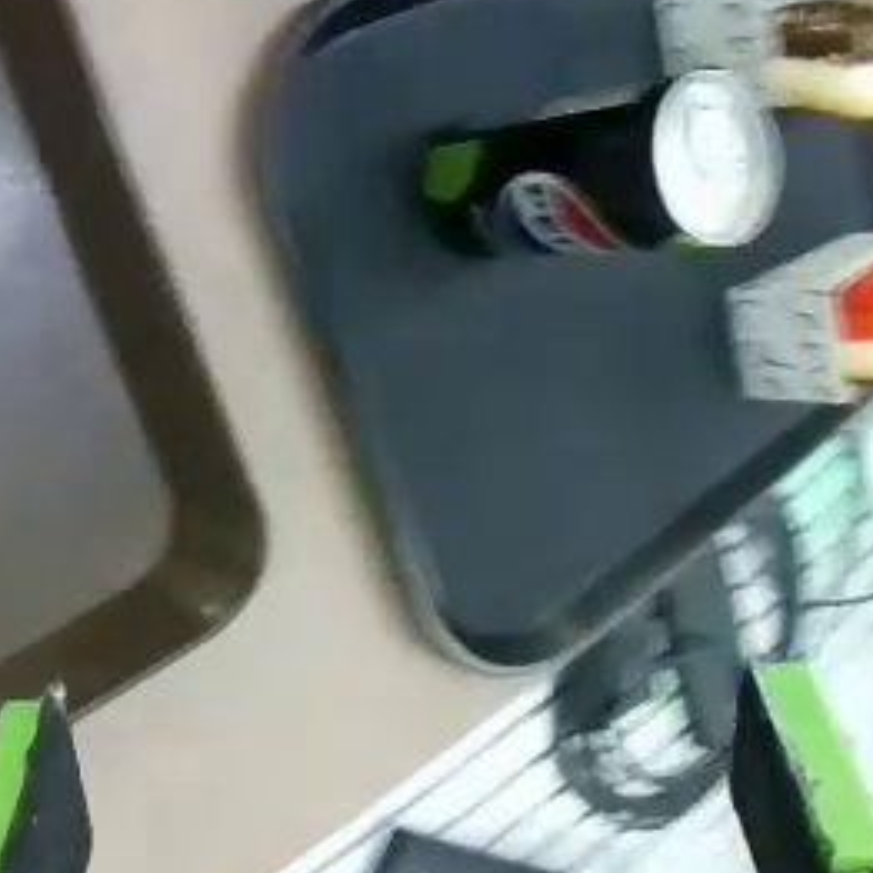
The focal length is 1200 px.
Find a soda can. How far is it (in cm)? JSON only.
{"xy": [674, 164], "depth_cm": 33.4}
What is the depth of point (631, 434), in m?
0.500
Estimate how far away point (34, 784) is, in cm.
11.4
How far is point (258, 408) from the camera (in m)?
0.395
